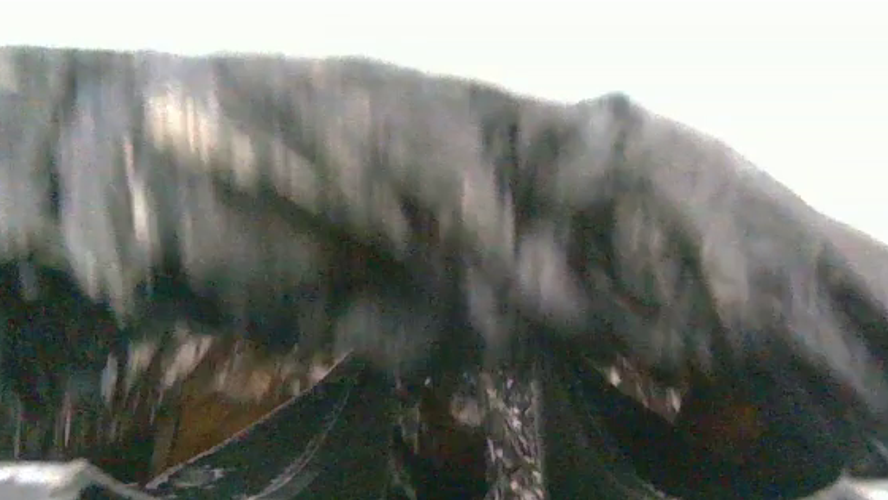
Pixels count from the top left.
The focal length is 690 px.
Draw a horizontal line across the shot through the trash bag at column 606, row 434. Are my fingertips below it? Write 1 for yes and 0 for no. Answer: 0
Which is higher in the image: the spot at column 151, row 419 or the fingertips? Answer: the fingertips
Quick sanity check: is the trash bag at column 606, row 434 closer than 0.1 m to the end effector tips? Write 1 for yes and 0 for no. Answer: 1
